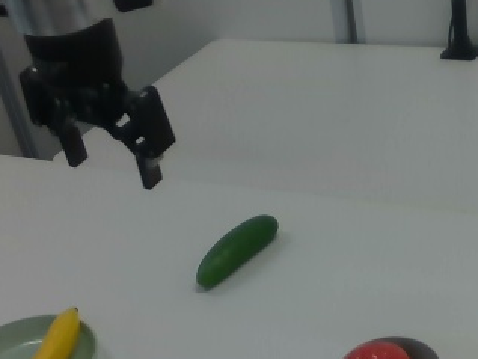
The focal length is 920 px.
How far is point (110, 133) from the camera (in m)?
0.821
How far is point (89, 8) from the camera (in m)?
0.738
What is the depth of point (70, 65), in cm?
76.6
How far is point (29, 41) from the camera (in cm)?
76.7
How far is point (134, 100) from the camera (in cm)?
78.5
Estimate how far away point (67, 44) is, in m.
0.755
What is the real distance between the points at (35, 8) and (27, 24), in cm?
2.0
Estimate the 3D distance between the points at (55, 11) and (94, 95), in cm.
9.7
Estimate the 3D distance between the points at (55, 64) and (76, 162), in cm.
15.0
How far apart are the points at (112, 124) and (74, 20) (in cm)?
10.7
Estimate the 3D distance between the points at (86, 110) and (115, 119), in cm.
2.6
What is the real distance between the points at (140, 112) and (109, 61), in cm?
5.1
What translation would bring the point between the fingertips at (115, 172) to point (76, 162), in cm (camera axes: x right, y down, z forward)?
-4.1, -1.1, 1.1
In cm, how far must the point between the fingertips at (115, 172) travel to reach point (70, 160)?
4.7
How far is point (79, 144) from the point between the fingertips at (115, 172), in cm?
4.8
